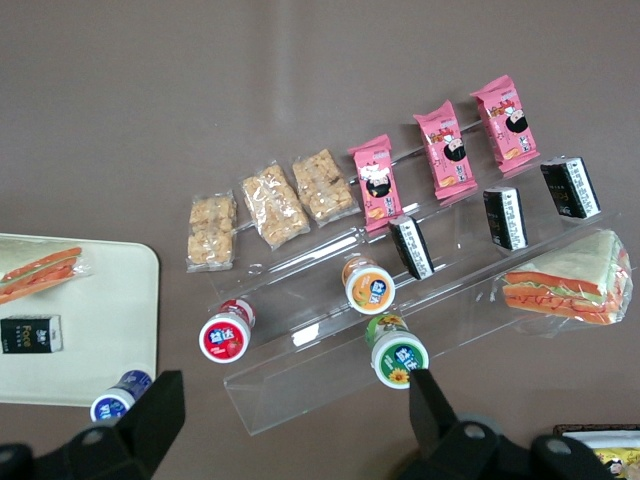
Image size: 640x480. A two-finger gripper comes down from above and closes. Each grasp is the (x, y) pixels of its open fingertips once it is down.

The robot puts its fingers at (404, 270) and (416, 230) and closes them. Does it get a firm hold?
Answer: No

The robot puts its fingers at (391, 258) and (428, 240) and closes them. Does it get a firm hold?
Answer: Yes

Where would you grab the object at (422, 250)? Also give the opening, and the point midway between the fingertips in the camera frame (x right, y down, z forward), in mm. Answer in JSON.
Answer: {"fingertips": [[390, 254], [427, 237]], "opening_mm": 52, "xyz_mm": [107, 7, 487]}

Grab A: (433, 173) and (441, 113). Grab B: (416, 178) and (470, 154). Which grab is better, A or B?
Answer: B

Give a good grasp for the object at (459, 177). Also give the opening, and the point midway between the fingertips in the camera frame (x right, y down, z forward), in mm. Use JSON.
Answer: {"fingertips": [[414, 161], [465, 147]], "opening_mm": 77, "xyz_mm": [166, -124, 552]}

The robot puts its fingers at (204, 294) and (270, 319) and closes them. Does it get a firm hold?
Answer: No

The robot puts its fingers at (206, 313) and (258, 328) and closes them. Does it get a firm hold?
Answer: Yes

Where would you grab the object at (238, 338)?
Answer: [[202, 315], [256, 346]]

